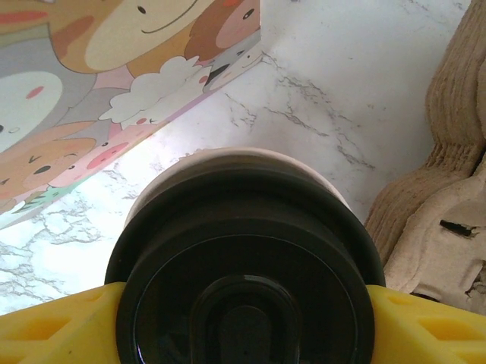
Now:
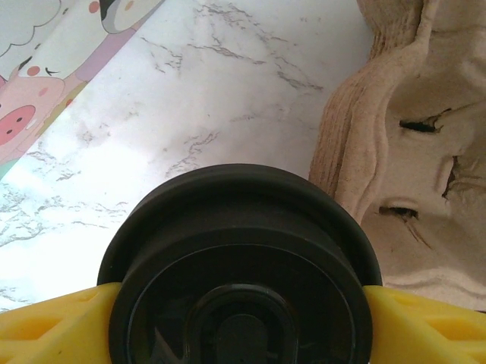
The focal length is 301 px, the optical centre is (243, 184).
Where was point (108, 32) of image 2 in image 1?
[203, 92]
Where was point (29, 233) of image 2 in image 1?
[88, 238]
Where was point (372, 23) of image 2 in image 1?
[434, 136]
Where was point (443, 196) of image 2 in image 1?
[466, 293]
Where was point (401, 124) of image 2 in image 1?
[441, 223]
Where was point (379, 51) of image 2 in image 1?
[437, 163]
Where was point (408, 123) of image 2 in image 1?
[447, 223]
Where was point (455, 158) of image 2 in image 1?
[484, 262]
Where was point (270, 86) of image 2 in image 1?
[328, 157]
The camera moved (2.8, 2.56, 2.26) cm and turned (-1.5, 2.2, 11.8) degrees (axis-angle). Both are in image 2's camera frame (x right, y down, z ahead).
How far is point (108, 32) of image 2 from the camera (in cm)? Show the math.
In image 1: (203, 92)
Lens distortion: small
Without the rotation = (203, 92) rotated by (1.5, -2.2, -11.8) degrees = (172, 94)
Parallax in x = 172 - 108 = 64 px
Pixels from centre = 172 - 243 = -71 px
Depth = (focal length * move right - pixels from centre * move ahead) / parallax = (301 * 2.8 - (-71) * 2.26) / 64 = (842.8 - (-160.46)) / 64 = 1003.26 / 64 = 15.7 cm
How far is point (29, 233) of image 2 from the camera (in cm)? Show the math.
In image 1: (88, 238)
Lens distortion: small
Without the rotation = (88, 238) rotated by (1.5, -2.2, -11.8) degrees = (88, 263)
Parallax in x = 88 - 29 = 59 px
Pixels from centre = 88 - 243 = -155 px
Depth = (focal length * move right - pixels from centre * move ahead) / parallax = (301 * 2.8 - (-155) * 2.26) / 59 = (842.8 - (-350.3)) / 59 = 1193.1 / 59 = 20.2 cm
